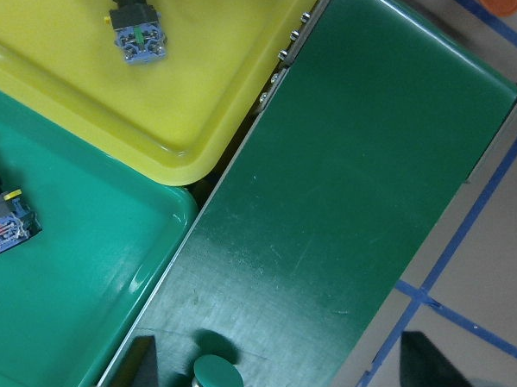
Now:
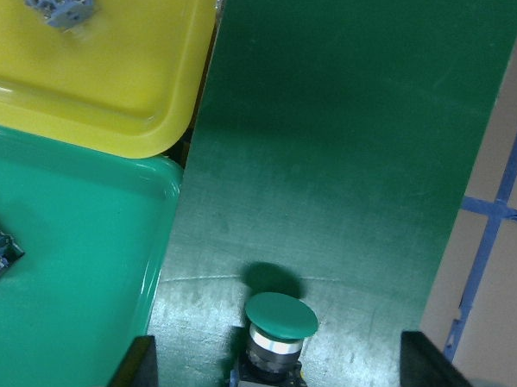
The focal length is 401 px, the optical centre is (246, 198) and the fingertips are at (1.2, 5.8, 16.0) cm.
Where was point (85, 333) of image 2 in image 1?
[71, 308]
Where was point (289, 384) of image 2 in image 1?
out of view
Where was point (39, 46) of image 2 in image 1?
[110, 72]
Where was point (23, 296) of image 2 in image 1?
[29, 265]
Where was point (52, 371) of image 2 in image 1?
[32, 332]
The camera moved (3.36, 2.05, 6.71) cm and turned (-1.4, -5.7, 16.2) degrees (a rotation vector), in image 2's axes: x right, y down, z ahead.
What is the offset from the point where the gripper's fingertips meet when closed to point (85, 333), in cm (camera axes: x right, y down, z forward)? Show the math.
Match in image 1: (71, 308)
Lens distortion: small
With the camera's turn undone = (71, 308) rotated by (1.4, 5.7, -16.2) degrees = (151, 331)
Parallax in x = 151 - 85 = 66 px
Pixels from centre = 151 - 246 = -95 px
Depth = (focal length · move right - pixels from centre · move ahead) / parallax = (401 · 3.36 - (-95) · 6.71) / 66 = (1347.36 - (-637.45)) / 66 = 1984.81 / 66 = 30.1 cm
Right of the camera = (x - centre x) · depth / focal length = (85 - 246) · 30.1 / 401 = -12.1 cm
Down from the camera = (y - centre y) · depth / focal length = (333 - 198) · 30.1 / 401 = 10.1 cm
Offset = (right, down, depth) - fingertips = (-12.1, 10.1, 30.1) - (1.2, 5.8, 16.0) = (-13.3, 4.3, 14.1) cm
Between the fingers? no
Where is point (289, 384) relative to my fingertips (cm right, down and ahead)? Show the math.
Match in image 1: out of view, so can't triangulate
Estimated depth ≈ 21.4 cm
Right of the camera = (x - centre x) · depth / focal length = (289 - 246) · 21.4 / 401 = 2.3 cm
Down from the camera = (y - centre y) · depth / focal length = (384 - 198) · 21.4 / 401 = 9.9 cm
Offset = (right, down, depth) - fingertips = (2.3, 9.9, 21.4) - (1.2, 5.8, 16.0) = (1.1, 4.1, 5.4) cm
Between the fingers? no
